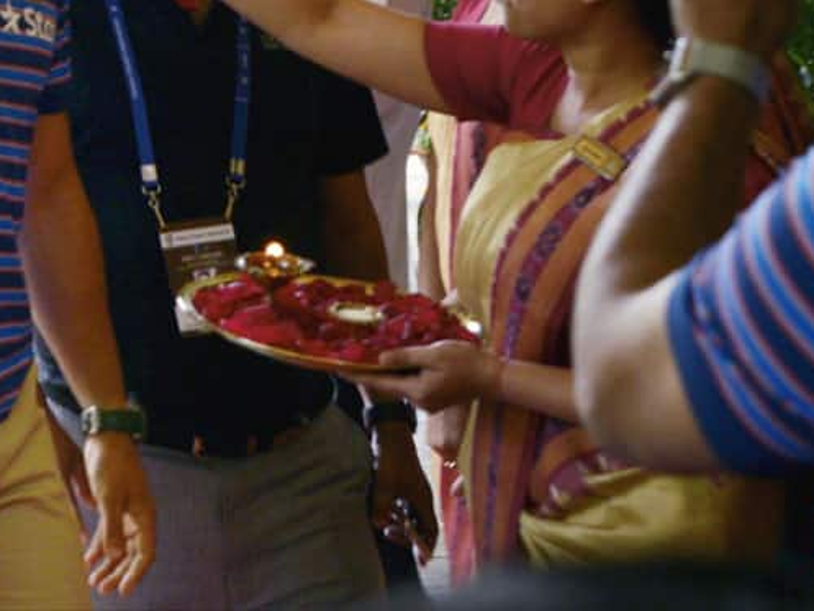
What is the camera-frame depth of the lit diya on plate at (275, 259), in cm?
285.5
